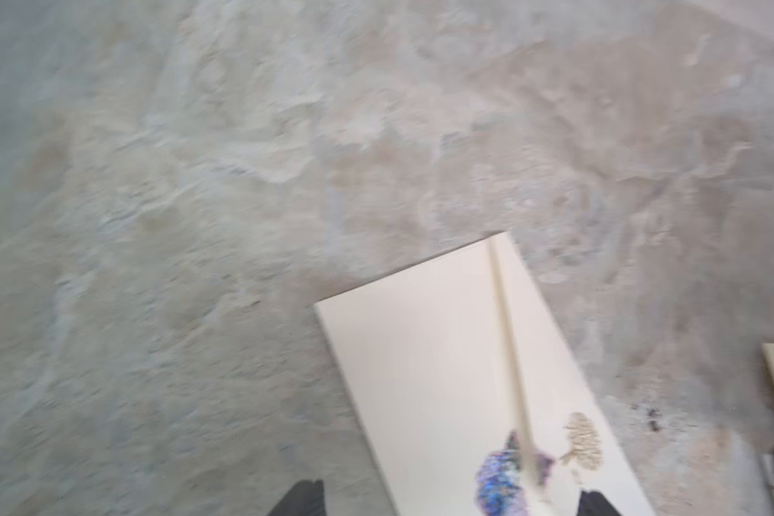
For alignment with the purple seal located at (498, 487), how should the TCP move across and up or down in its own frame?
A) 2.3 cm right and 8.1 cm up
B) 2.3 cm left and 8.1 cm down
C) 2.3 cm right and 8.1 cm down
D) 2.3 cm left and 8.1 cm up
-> C
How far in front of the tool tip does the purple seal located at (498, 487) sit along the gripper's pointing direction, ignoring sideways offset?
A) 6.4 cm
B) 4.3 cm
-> A
